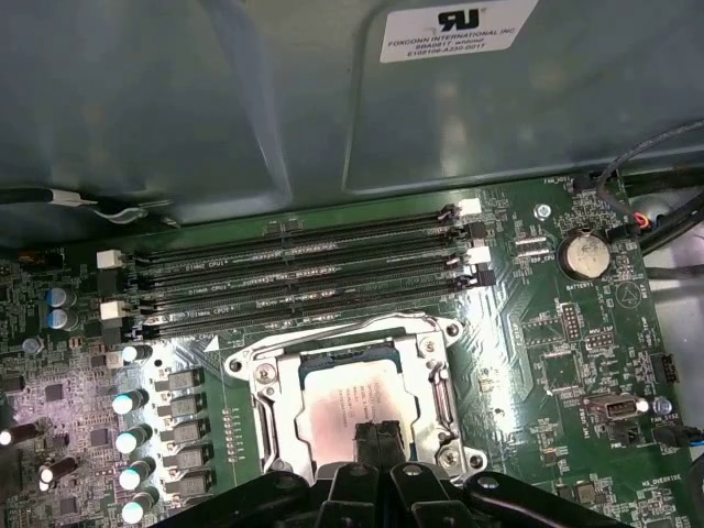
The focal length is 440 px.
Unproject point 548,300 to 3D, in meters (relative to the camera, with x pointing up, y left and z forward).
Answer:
(-0.015, -0.089, 0.196)

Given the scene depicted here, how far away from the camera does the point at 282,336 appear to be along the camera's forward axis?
0.186m

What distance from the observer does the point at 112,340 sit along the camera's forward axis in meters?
0.165

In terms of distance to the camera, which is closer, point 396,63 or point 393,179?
point 396,63

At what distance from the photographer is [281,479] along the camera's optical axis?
0.104m

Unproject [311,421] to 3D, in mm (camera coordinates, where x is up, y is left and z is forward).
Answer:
(-62, 15, 176)

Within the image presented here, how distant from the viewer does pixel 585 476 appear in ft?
0.611

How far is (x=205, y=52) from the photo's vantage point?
0.283ft

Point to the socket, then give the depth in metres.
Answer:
(354, 397), 0.177 metres

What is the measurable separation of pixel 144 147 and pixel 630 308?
0.208 metres

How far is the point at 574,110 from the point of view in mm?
140

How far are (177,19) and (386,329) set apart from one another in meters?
0.138

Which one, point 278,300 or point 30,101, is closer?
point 30,101

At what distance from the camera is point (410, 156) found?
0.158 meters

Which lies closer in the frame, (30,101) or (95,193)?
(30,101)

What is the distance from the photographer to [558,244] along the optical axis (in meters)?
0.200

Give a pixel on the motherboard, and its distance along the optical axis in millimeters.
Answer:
(527, 362), 191 millimeters

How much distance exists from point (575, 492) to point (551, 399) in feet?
0.130

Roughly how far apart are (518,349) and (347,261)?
85 millimetres
